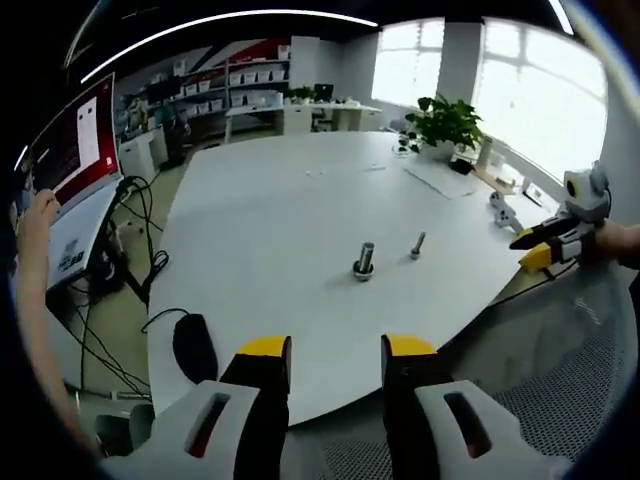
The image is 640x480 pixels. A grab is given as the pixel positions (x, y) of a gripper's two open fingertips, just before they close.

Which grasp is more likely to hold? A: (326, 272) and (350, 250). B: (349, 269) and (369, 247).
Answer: B

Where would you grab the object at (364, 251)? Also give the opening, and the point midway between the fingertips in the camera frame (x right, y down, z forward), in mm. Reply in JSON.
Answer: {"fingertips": [[351, 251], [378, 270]], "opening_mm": 56, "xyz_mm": [52, 28, 335]}

